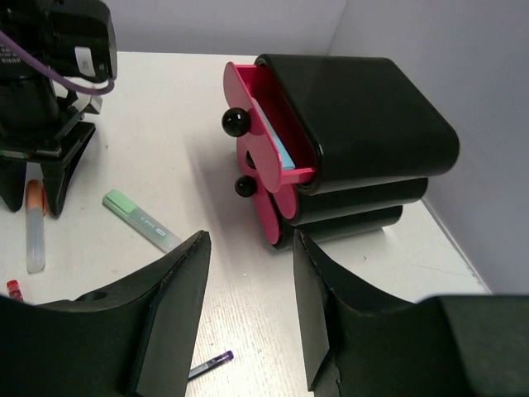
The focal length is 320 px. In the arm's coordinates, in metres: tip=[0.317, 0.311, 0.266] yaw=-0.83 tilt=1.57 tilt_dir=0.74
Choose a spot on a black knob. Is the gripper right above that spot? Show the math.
Black knob: pixel (235, 119)
Spot straight below the gripper: (199, 364)
Offset right in the image ~ -0.005 m (measured parallel to the ground, though from here the point appears right of the landing spot)
Offset up in the image ~ 0.196 m
Image right, in the arm's axes = (cos(yaw), sin(yaw)) = (cos(-0.83), sin(-0.83)) = (0.675, -0.738)
Image up, in the arm's axes = (-sin(yaw), cos(yaw)) = (0.738, 0.675)
Move = offset right * image right + offset up * image up = -0.005 * (0.675, -0.738) + 0.196 * (0.738, 0.675) = (0.141, 0.136) m
Goal = tip + move = (0.317, 0.311) + (0.141, 0.136) = (0.458, 0.447) m
Distance to move = sqrt(0.141**2 + 0.136**2) = 0.196 m
Lined up (within 0.02 m)? 0.196 >= 0.02, so no
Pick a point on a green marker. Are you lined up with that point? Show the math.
Green marker: pixel (116, 202)
Spot straight below the gripper: (199, 364)
Offset right in the image ~ -0.130 m
Offset up in the image ~ 0.175 m
Image right, in the arm's axes = (cos(yaw), sin(yaw)) = (cos(-0.83), sin(-0.83)) = (0.675, -0.738)
Image up, in the arm's axes = (-sin(yaw), cos(yaw)) = (0.738, 0.675)
Move = offset right * image right + offset up * image up = -0.130 * (0.675, -0.738) + 0.175 * (0.738, 0.675) = (0.041, 0.214) m
Goal = tip + move = (0.317, 0.311) + (0.041, 0.214) = (0.358, 0.525) m
Distance to move = sqrt(0.041**2 + 0.214**2) = 0.218 m
Lined up (within 0.02 m)? 0.218 >= 0.02, so no
